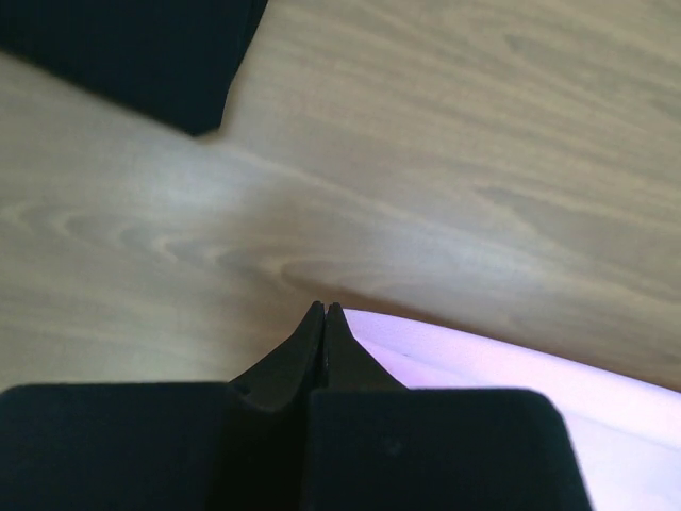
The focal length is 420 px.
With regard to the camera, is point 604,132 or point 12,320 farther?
point 604,132

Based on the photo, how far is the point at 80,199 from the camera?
214 mm

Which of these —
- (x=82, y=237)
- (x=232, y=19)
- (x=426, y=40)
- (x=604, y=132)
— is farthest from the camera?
(x=604, y=132)

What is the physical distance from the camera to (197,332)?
0.762 feet

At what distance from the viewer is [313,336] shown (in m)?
0.108

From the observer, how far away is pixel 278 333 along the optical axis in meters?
0.242

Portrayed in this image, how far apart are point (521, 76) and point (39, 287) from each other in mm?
301

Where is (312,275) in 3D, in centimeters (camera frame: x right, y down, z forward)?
(-1.8, 0.8, 24.2)

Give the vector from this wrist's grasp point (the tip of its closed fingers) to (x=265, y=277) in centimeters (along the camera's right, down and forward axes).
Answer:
(-3.9, -0.7, 8.8)

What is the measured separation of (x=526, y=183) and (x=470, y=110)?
0.059 metres

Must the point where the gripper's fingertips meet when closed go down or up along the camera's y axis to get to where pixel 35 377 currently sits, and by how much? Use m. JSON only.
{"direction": "down", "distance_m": 0.045}

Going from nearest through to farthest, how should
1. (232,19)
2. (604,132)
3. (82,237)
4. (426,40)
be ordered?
(232,19)
(82,237)
(426,40)
(604,132)

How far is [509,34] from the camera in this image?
0.828ft

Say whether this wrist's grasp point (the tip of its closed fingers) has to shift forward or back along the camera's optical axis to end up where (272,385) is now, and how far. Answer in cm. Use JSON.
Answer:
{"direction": "back", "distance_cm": 7.3}

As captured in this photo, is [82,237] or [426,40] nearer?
[82,237]

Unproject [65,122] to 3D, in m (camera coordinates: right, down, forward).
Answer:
(-0.141, -0.070, 0.209)

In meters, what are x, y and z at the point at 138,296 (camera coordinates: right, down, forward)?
(-0.111, 0.019, 0.224)

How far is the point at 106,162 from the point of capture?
0.704 ft

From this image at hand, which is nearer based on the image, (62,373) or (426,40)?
(62,373)

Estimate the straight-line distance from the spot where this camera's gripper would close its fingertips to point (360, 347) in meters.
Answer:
0.050

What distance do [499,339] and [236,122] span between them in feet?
0.686

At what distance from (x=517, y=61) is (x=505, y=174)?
6.9cm

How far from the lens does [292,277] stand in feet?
0.788

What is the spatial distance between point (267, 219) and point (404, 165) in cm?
8.7

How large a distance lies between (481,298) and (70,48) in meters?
0.256

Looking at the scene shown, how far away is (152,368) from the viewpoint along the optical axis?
0.752ft

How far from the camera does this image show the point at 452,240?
0.848ft
